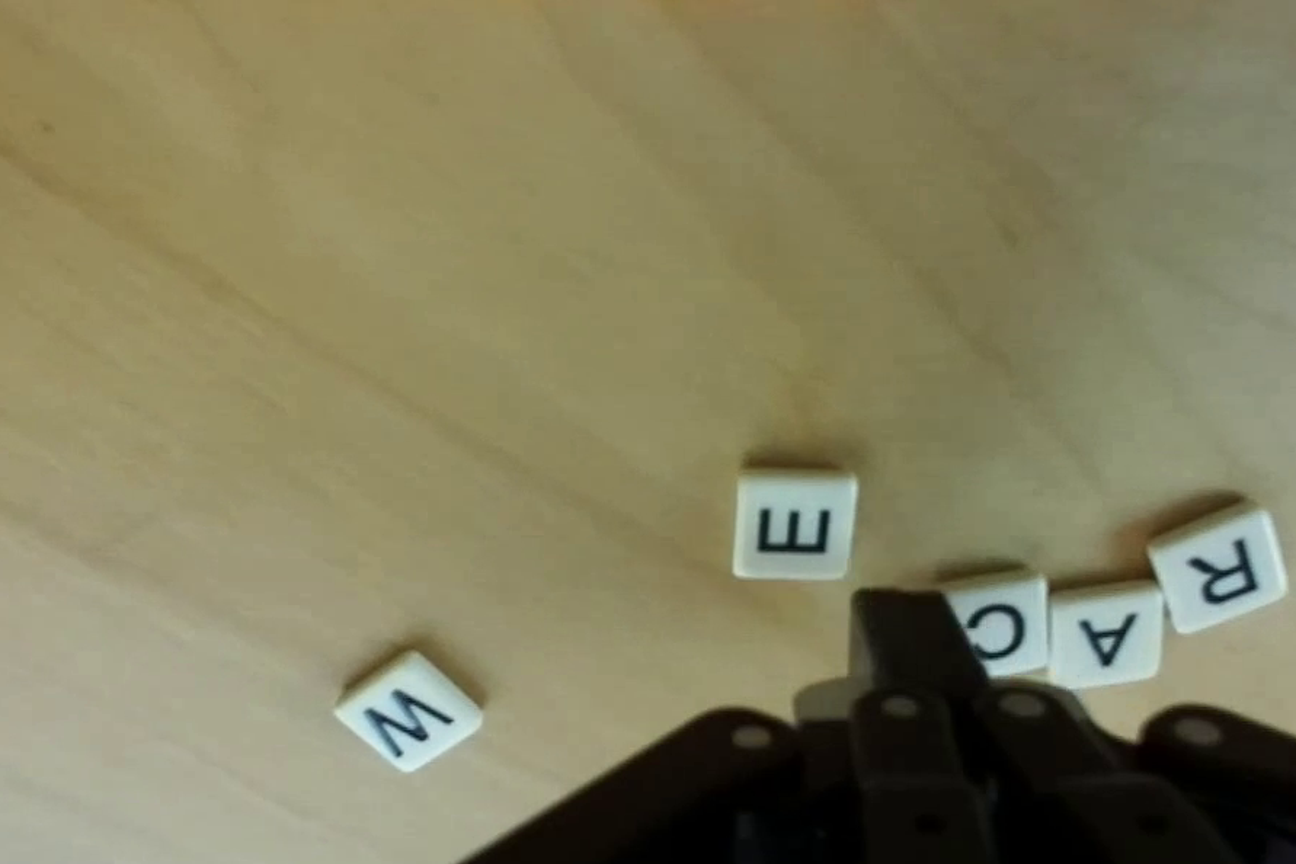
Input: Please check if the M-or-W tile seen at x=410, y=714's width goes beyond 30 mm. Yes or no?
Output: No
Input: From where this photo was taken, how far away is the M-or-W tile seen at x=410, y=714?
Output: The depth is 184 mm.
